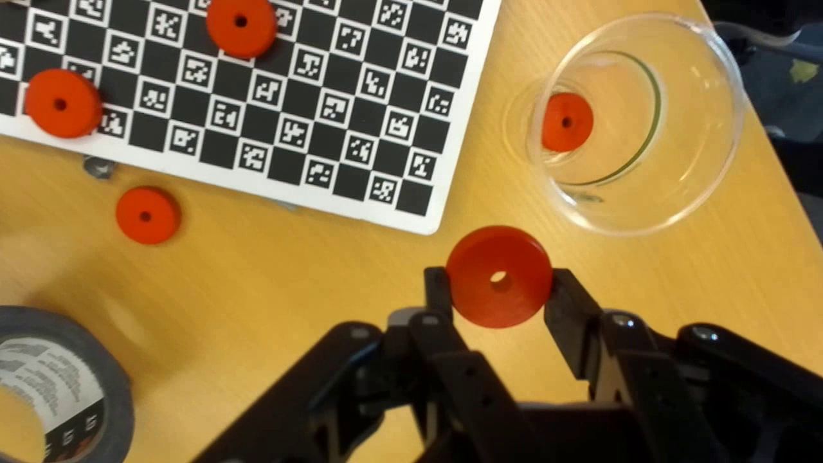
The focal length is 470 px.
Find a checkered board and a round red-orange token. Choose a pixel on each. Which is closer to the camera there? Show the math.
Checkered board: at (318, 126), depth ≈ 28.1 cm
Round red-orange token: at (498, 265), depth ≈ 16.2 cm
Depths: 16.2 < 28.1
Closer: round red-orange token
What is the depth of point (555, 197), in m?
0.215
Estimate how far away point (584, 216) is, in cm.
21.6
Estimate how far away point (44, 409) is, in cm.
30.5
